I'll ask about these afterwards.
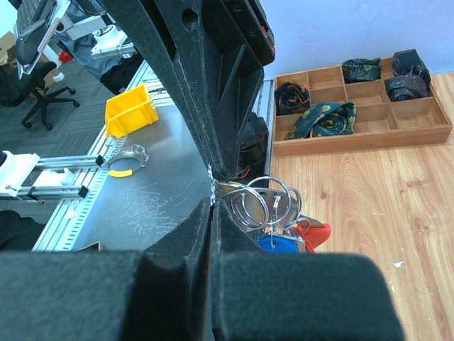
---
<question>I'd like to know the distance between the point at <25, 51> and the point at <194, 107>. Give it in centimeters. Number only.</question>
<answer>60.4</answer>
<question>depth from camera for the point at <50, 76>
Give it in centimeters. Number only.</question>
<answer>346.0</answer>
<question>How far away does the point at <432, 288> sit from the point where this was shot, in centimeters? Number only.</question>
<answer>41.7</answer>
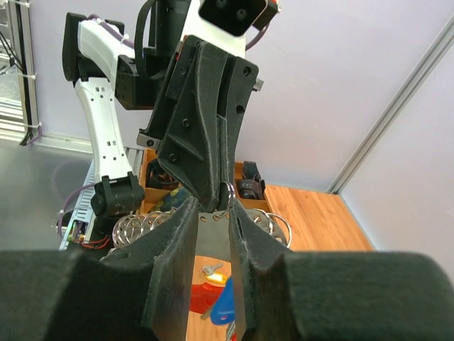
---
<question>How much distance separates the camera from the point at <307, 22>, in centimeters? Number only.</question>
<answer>69.1</answer>
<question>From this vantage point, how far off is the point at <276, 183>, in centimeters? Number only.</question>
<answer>100.9</answer>
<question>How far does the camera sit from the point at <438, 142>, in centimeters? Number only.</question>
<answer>73.5</answer>
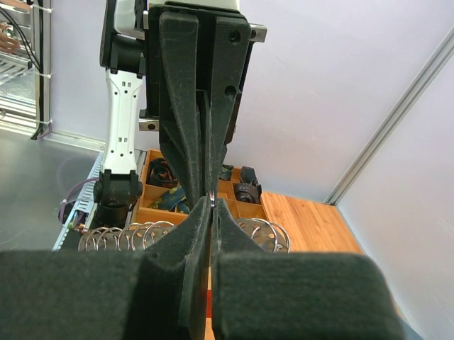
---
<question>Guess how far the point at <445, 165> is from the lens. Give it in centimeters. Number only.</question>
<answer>71.6</answer>
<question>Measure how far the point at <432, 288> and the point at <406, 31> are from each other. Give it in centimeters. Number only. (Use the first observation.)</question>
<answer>58.7</answer>
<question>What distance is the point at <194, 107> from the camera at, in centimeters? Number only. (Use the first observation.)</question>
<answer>14.0</answer>
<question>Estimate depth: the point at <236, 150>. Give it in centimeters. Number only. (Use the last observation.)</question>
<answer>91.9</answer>
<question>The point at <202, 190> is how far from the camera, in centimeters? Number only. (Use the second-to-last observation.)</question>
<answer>18.1</answer>
